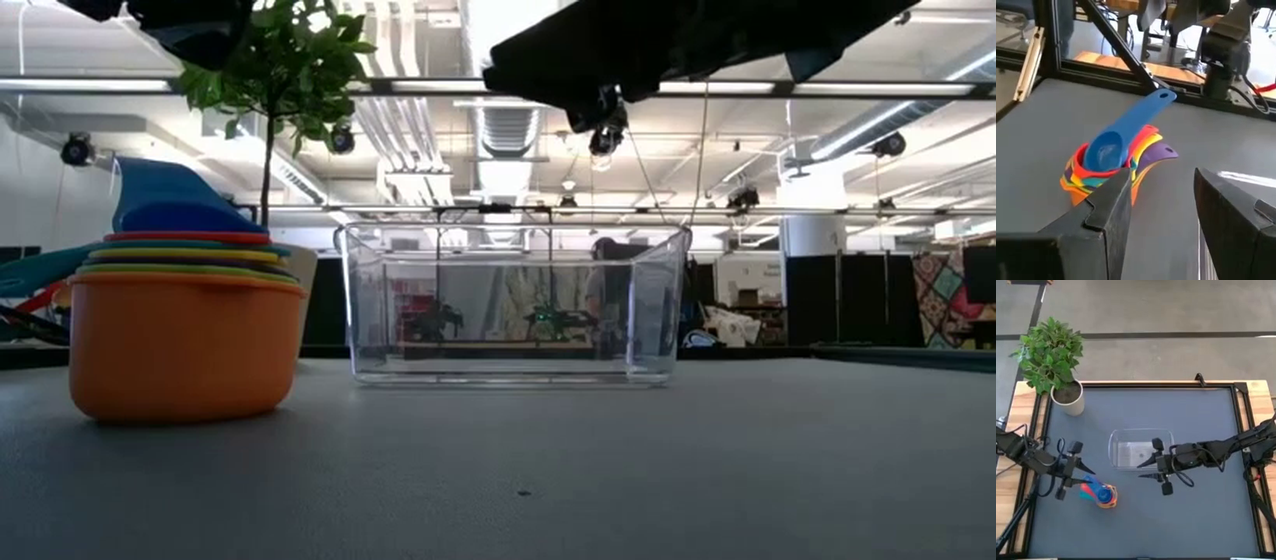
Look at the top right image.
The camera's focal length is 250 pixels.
### State the distance between the gripper fingertips and the blue cup near (1104, 152). Answer in meters.
0.169 m.

